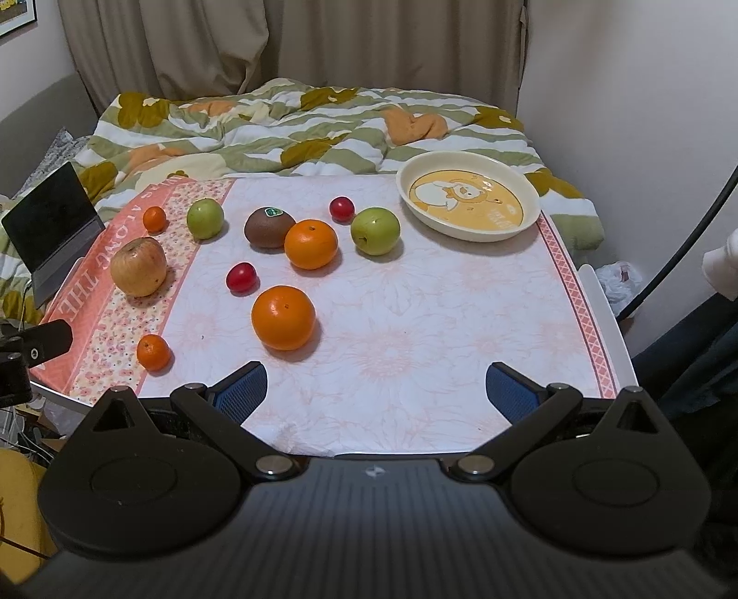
Question: Do you know how wide the large orange at (282, 314) is? Reply in plain English.
Answer: I'd say 6 cm.

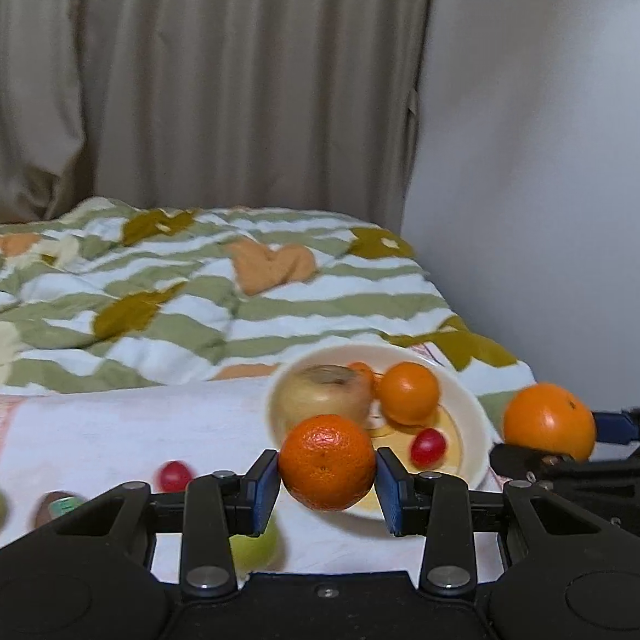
Question: Do you know how wide the small red fruit at (430, 445) is? Reply in plain English.
Answer: I'd say 3 cm.

